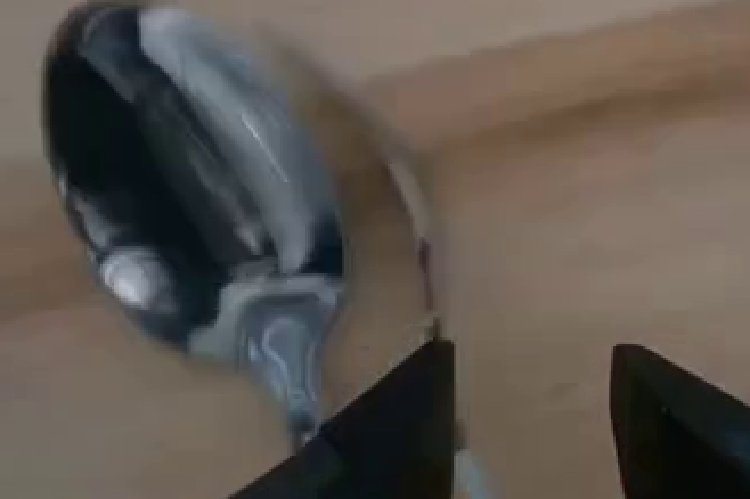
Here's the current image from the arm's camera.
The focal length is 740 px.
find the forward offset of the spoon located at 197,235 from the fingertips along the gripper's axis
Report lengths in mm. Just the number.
15
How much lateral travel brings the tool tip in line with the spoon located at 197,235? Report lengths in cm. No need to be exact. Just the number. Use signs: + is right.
-5
